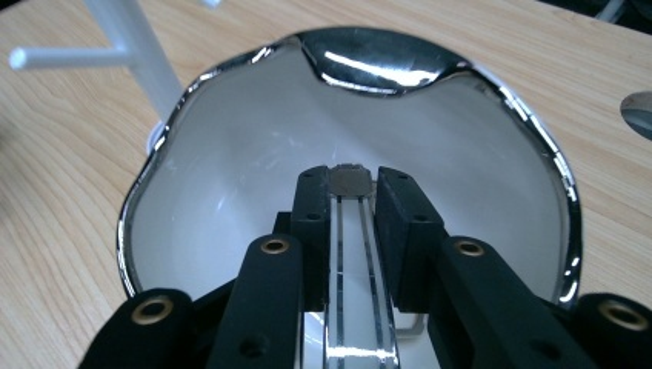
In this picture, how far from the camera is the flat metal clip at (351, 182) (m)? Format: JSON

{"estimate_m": 0.125}

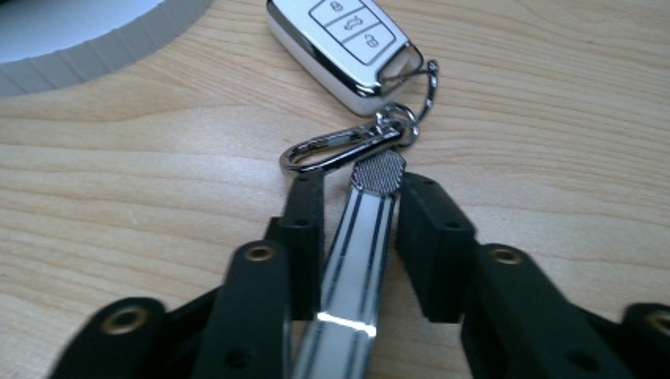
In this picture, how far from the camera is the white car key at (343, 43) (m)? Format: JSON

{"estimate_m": 0.124}

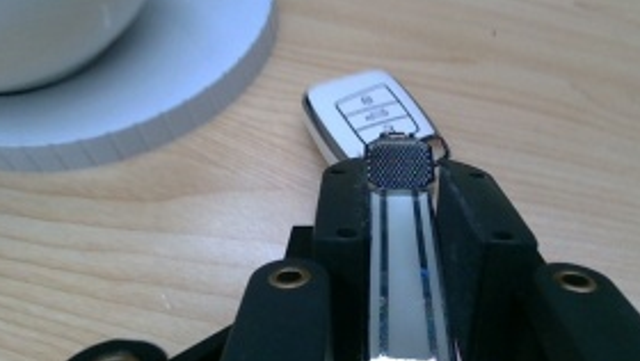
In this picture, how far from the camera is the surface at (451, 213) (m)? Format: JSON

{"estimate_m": 0.091}

